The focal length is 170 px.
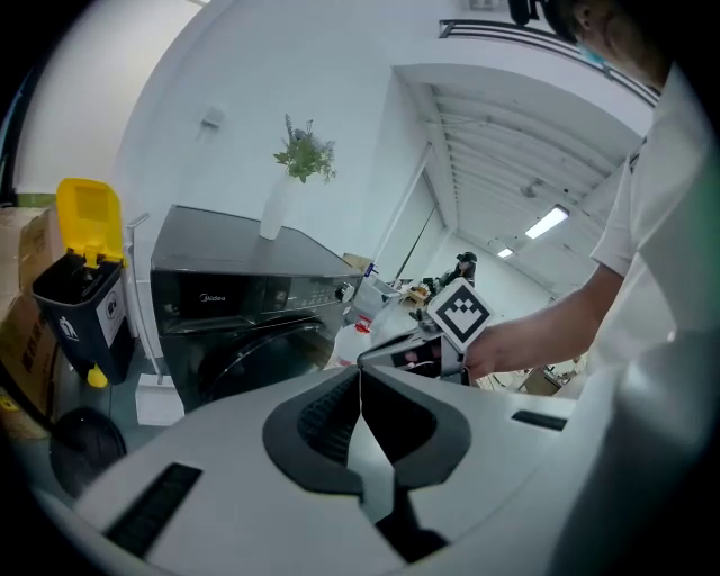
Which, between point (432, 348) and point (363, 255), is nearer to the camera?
point (432, 348)

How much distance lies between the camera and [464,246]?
4874 mm

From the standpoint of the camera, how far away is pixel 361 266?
6.599 feet

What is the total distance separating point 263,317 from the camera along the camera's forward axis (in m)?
0.351

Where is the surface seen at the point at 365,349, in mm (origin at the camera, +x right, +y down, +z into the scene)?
(39, 444, 1168)

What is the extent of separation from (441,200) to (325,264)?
3680mm

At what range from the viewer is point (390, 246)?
2662mm

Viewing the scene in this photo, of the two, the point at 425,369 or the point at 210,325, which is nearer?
the point at 425,369

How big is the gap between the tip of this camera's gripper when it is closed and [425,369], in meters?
0.134

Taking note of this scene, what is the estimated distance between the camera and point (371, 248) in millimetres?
2022

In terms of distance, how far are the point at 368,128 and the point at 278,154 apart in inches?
41.42

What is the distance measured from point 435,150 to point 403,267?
230.5 centimetres

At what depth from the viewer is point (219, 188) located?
611 mm

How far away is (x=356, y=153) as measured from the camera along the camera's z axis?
1090 mm

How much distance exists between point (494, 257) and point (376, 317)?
492.8 cm

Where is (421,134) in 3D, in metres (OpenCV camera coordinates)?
(0.703, -1.743, 1.485)

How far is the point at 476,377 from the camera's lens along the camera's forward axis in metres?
0.201

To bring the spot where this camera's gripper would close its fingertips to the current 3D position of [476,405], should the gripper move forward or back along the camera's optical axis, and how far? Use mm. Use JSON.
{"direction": "back", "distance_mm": 57}

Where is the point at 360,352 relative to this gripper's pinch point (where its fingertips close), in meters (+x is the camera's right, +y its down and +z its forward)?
(-0.001, 0.414, 1.052)

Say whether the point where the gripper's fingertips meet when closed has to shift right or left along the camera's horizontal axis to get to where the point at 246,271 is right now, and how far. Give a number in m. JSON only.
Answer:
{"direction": "left", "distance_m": 0.216}

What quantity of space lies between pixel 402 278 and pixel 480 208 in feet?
7.708

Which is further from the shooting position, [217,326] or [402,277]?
[402,277]

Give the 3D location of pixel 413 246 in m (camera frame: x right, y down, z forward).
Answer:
(1.161, -0.868, 3.516)

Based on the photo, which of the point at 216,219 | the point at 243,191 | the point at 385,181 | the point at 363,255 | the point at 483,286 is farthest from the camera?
the point at 483,286

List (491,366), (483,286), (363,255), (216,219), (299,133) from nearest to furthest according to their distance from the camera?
1. (491,366)
2. (299,133)
3. (216,219)
4. (363,255)
5. (483,286)

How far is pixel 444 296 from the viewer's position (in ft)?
0.645

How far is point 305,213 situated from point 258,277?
0.943 m
